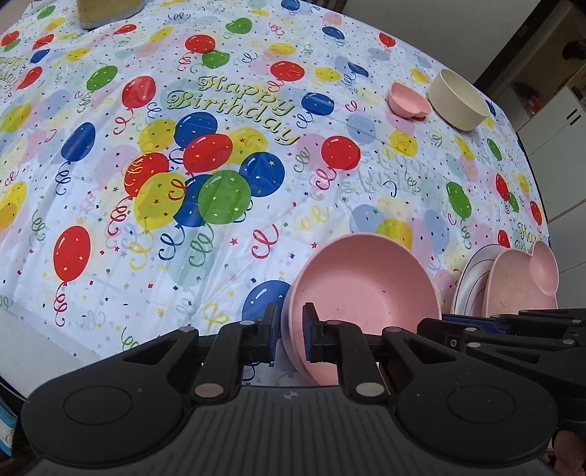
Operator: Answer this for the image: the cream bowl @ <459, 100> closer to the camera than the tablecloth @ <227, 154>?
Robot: no
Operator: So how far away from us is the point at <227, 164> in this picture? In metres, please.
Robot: About 0.232 metres.
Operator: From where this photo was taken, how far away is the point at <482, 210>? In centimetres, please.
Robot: It's about 29.7 centimetres away.
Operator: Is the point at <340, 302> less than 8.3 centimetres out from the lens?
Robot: no
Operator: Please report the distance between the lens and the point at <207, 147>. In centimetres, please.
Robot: 23.4 centimetres, roughly.
